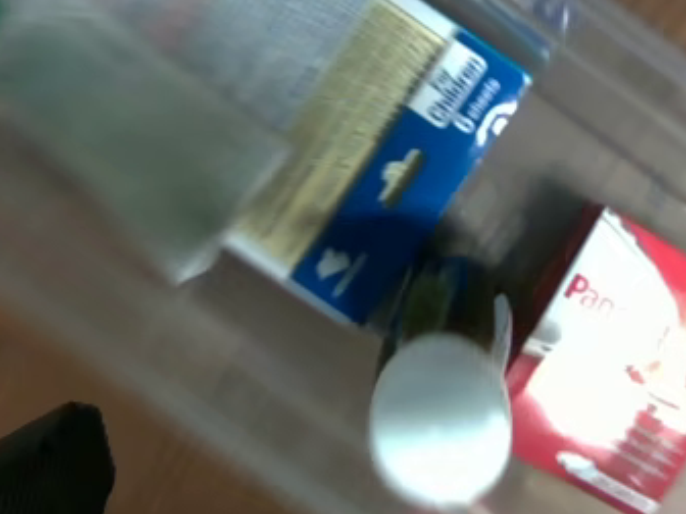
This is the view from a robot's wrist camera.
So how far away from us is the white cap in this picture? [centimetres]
13.5 cm.
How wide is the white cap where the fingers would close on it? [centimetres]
2.9 cm.
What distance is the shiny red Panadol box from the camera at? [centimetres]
21.4 cm.
